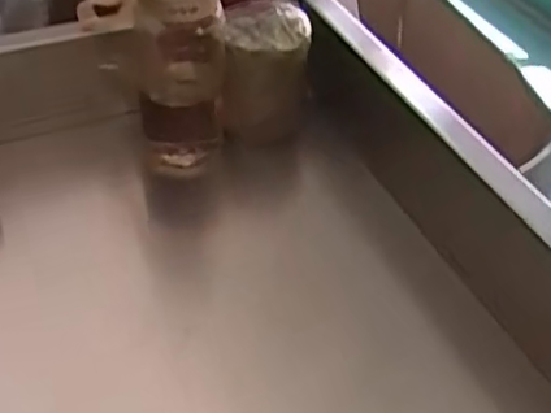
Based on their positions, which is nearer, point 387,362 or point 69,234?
point 387,362

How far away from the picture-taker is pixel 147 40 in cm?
76.1

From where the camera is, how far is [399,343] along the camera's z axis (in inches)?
24.02

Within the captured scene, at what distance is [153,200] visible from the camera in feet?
2.498

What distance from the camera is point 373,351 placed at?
61.4 centimetres

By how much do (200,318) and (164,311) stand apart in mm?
35

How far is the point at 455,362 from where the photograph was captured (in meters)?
0.593

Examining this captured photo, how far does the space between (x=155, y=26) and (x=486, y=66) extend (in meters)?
0.794

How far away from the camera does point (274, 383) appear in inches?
23.93

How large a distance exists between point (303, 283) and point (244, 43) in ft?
0.764

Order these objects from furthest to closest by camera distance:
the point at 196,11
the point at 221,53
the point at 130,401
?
the point at 221,53
the point at 196,11
the point at 130,401

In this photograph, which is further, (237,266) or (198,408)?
(237,266)

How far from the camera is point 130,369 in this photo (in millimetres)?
612

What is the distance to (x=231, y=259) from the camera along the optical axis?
0.707 m

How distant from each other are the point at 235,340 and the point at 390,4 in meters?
1.131

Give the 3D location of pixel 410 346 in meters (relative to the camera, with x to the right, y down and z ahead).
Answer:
(0.101, 0.105, 0.607)

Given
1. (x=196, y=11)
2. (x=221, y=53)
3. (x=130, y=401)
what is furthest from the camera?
(x=221, y=53)

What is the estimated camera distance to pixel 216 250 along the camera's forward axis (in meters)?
0.721

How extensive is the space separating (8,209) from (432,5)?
1.046 metres

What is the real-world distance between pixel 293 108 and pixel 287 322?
247 millimetres

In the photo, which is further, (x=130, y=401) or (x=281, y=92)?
(x=281, y=92)

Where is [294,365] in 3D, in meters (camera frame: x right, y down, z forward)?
(0.014, 0.122, 0.617)

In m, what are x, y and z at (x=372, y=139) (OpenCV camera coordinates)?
(0.100, -0.069, 0.826)
